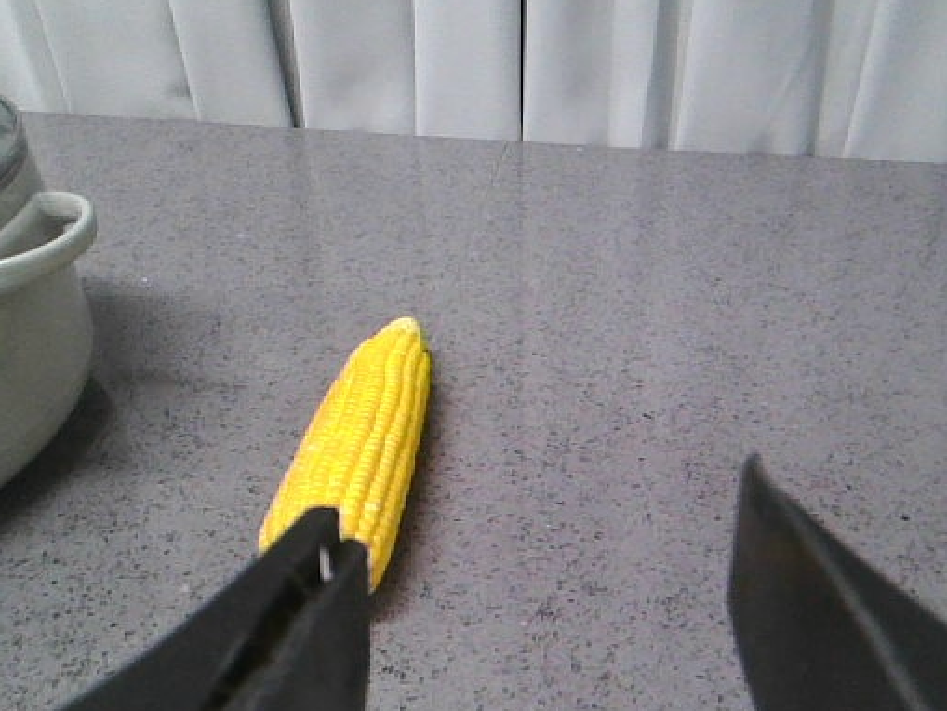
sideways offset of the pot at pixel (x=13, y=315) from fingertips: left: 8.5 in
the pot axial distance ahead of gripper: 10.0 in
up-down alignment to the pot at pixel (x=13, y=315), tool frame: down: 2.5 in
